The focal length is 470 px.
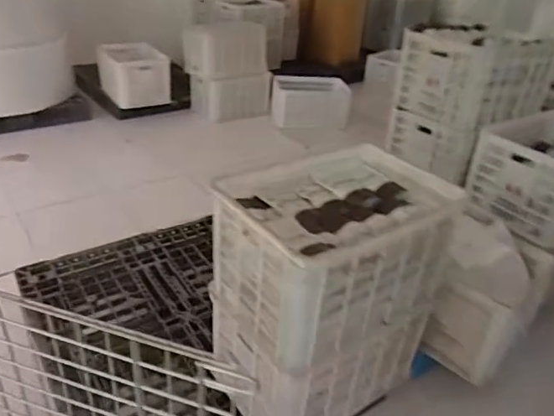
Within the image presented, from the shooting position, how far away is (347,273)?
110.0cm

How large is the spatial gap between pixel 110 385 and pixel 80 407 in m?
0.11

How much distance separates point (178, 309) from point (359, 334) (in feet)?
2.68

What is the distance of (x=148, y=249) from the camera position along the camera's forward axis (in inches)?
82.17

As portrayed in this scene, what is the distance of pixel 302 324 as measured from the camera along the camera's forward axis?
107.1 centimetres

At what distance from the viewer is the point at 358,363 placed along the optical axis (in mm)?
1333

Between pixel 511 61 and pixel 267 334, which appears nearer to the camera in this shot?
pixel 267 334

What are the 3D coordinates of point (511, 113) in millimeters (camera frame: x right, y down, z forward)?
(1037, -417, 2086)

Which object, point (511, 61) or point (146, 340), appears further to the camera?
point (511, 61)

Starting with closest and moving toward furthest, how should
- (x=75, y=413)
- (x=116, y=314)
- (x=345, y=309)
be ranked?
(x=75, y=413) < (x=345, y=309) < (x=116, y=314)

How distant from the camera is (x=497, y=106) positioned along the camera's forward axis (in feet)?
6.50

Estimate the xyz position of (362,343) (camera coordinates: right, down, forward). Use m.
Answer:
(0.233, 0.372, 1.295)

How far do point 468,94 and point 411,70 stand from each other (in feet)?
1.04

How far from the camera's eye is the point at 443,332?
1569 mm

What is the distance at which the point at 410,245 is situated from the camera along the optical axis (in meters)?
1.21

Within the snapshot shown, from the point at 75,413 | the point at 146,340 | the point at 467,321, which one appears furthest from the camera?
the point at 467,321

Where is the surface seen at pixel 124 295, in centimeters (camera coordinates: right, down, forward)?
(-59.8, 34.5, 185.0)

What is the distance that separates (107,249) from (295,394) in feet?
4.01

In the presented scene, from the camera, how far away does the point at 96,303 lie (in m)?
1.81

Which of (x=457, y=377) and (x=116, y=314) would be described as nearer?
(x=457, y=377)

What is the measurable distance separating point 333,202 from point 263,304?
1.279 feet

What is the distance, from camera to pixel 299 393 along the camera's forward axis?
3.960 feet

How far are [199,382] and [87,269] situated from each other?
1.47 m
